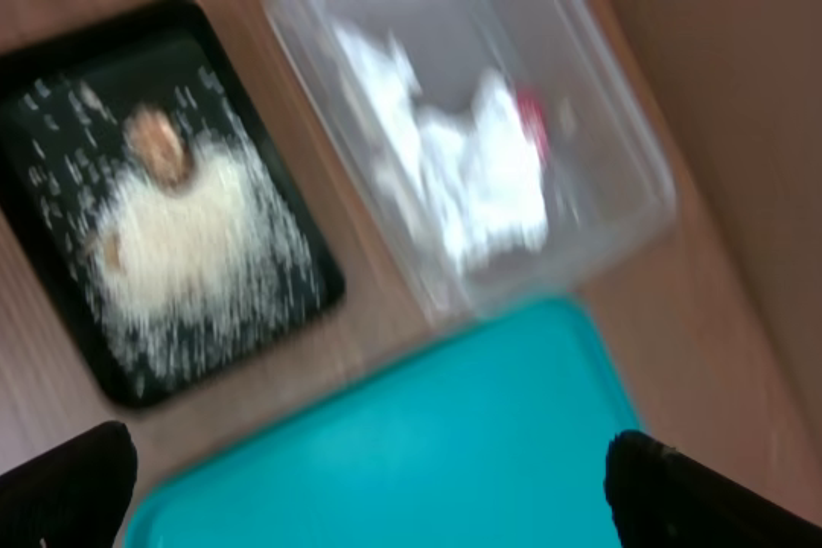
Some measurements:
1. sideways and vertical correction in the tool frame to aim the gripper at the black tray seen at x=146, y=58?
Shift 7.2 in to the left and 2.2 in up.
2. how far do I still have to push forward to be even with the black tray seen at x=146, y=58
14.1 in or so.
